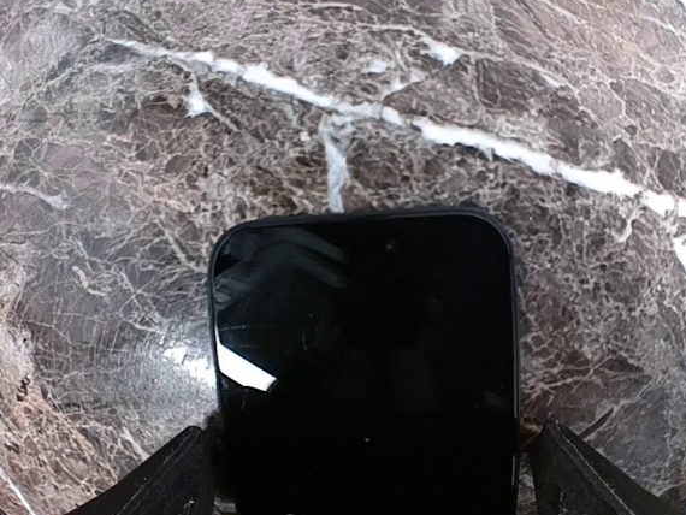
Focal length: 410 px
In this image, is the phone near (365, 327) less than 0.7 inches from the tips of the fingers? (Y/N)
N

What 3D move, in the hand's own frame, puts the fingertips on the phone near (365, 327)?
0.1 inches left; 1.2 inches up; 0.5 inches forward

